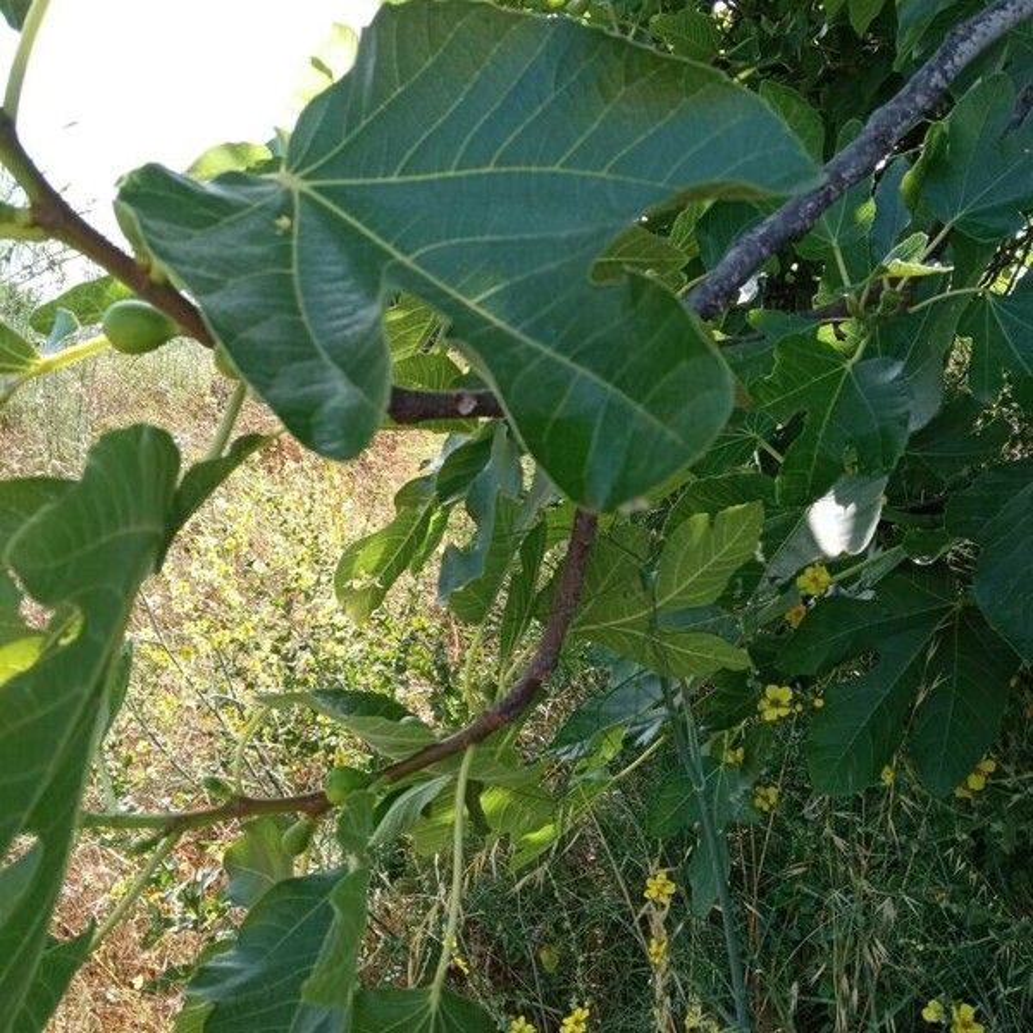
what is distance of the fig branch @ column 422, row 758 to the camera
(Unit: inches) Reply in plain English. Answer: 34.7 inches from the camera.
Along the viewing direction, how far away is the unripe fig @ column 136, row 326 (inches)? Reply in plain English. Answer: Roughly 29.0 inches from the viewpoint.
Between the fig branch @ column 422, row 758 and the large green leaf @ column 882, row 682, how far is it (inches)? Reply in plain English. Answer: Looks like 22.3 inches.
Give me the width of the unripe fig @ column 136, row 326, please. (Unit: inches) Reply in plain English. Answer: About 0.7 inches.
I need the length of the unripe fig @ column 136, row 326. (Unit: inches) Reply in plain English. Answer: I'd say 1.0 inches.
